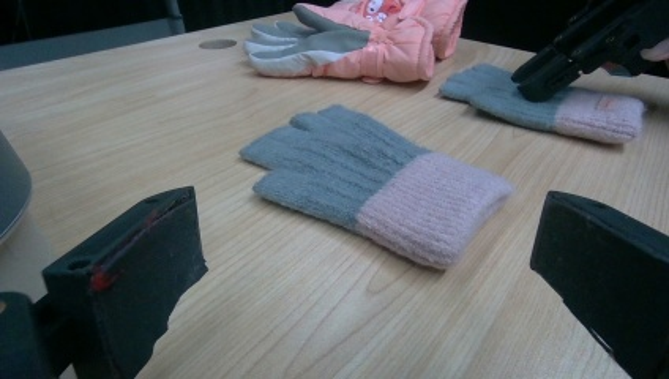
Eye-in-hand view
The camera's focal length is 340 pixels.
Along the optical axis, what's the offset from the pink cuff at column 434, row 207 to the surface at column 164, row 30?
53.5 in.

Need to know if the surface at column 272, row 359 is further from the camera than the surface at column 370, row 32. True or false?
False.

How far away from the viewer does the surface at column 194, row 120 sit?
11.1 in.

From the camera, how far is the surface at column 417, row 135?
10.4 in.

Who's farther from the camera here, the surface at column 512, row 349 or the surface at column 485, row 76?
The surface at column 485, row 76.

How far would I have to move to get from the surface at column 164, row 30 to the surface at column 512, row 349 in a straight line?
70.9 in.

